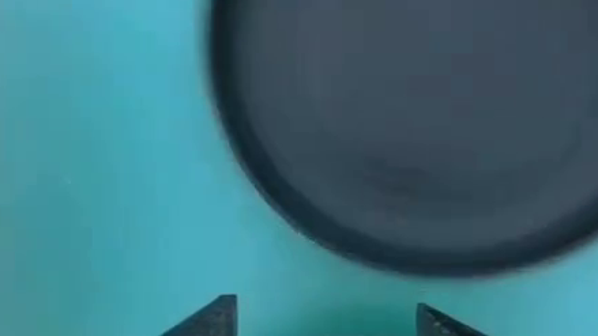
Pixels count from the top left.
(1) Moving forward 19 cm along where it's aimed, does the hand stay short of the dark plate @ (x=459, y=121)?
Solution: no
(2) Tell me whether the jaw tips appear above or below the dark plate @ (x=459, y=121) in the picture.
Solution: below
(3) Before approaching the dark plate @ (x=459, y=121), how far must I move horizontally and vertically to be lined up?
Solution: right 6.3 cm, up 3.6 cm
